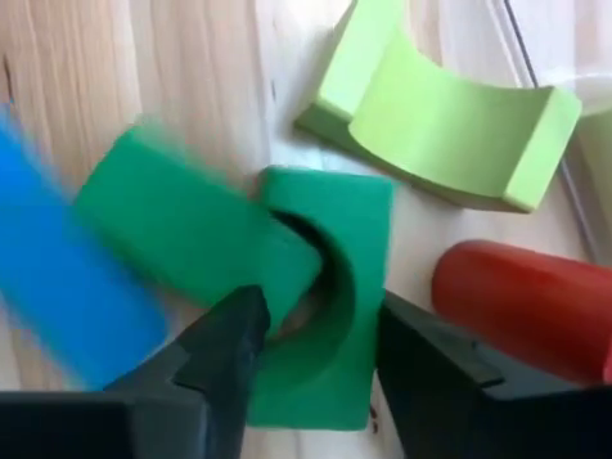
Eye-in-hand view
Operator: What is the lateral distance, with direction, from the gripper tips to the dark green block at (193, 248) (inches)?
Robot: 1.2 in left, approximately.
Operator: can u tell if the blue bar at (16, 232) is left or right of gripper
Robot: Should be left.
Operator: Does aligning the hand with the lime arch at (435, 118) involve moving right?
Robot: yes
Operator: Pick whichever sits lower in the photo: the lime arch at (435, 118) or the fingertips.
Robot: In the photo, the fingertips appear lower than the lime arch at (435, 118).
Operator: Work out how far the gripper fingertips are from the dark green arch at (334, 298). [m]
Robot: Distance is 0.006 m.
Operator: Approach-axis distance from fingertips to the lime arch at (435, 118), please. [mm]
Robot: 14 mm forward.
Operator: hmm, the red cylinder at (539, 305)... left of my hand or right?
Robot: I'd say right.
